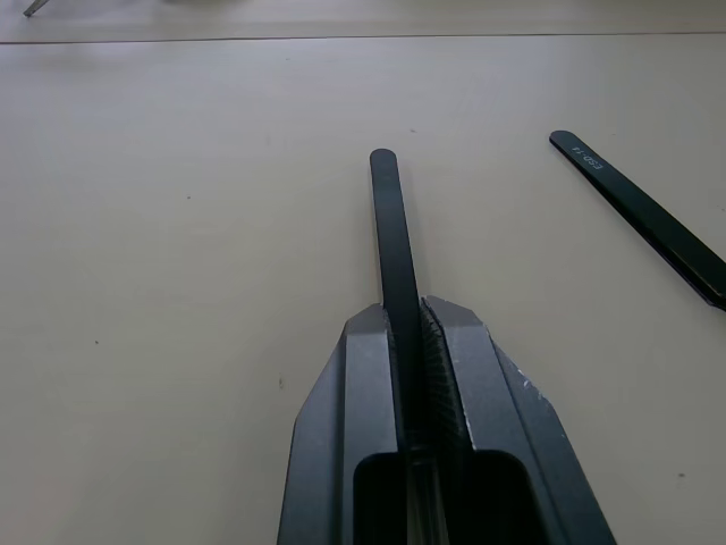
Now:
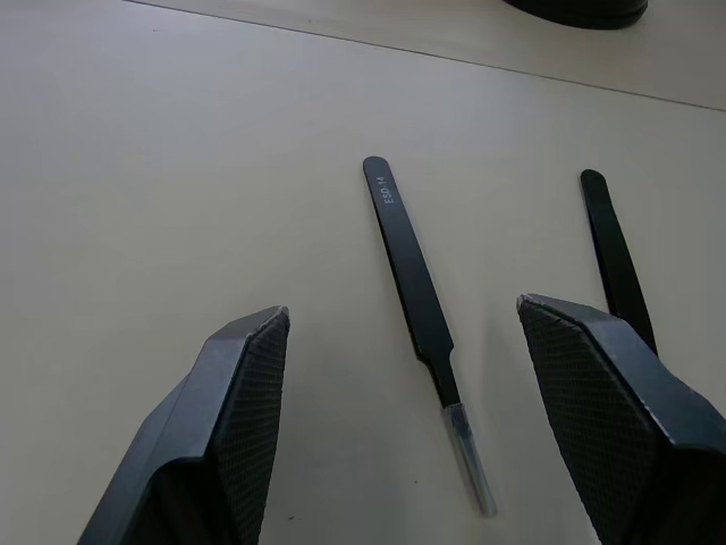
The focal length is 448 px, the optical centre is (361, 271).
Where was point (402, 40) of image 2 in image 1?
[501, 29]
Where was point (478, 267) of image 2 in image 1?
[697, 210]
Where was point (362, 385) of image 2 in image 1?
[657, 334]
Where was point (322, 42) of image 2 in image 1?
[431, 43]
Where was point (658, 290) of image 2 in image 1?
out of view
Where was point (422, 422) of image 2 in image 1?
out of view
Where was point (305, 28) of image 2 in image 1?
[408, 34]
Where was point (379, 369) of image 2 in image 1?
[664, 316]
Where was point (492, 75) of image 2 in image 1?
[601, 44]
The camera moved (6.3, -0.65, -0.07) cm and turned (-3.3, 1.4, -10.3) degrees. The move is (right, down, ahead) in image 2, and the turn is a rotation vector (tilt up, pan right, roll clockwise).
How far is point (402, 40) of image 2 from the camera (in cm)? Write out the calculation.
Match in image 1: (501, 29)
Lens distortion: small
With the camera's turn undone = (501, 29) rotated by (3.3, -1.4, 10.3) degrees = (538, 26)
Shift in x = 538 - 402 = 136 px
Pixels from centre = 538 - 361 = 177 px
Depth = (focal length × move right - pixels from centre × move ahead) / shift = (448 × 6.3 - 177 × (-0.07)) / 136 = (2822.4 - (-12.39)) / 136 = 2834.79 / 136 = 20.8 cm
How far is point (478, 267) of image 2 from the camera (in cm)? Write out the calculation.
Match in image 1: (697, 210)
Lens distortion: small
With the camera's turn undone = (697, 210) rotated by (3.3, -1.4, 10.3) degrees = (690, 245)
Shift in x = 690 - 478 = 212 px
Pixels from centre = 690 - 361 = 329 px
Depth = (focal length × move right - pixels from centre × move ahead) / shift = (448 × 6.3 - 329 × (-0.07)) / 212 = (2822.4 - (-23.03)) / 212 = 2845.43 / 212 = 13.4 cm
